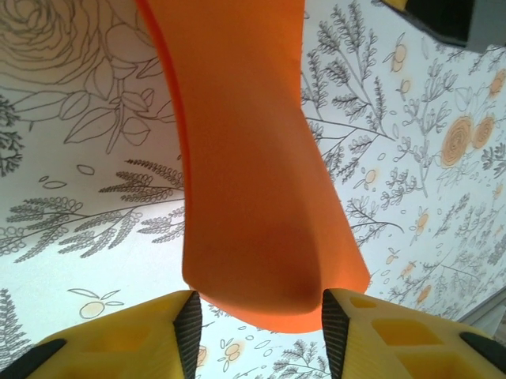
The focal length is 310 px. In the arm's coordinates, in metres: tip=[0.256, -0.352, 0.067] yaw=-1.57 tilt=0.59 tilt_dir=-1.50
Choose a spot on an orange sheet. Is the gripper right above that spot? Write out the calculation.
Orange sheet: at (269, 242)
Spot straight below the gripper: (245, 285)
Offset right in the image ≈ 0.010 m
Offset up in the image ≈ 0.012 m
Image right, in the arm's axes = (cos(yaw), sin(yaw)) = (cos(-1.57), sin(-1.57)) = (0.001, -1.000)
Image up, in the arm's axes = (-sin(yaw), cos(yaw)) = (1.000, 0.001)
Move = offset right × image right + offset up × image up = 0.010 × (0.001, -1.000) + 0.012 × (1.000, 0.001) = (0.012, -0.010) m
Target = tip + move = (0.256, -0.352) + (0.012, -0.010) = (0.268, -0.362) m
Distance to move = √(0.012² + (-0.010)²) = 0.016 m
Lined up (within 0.02 m)? 0.016 < 0.02, so yes
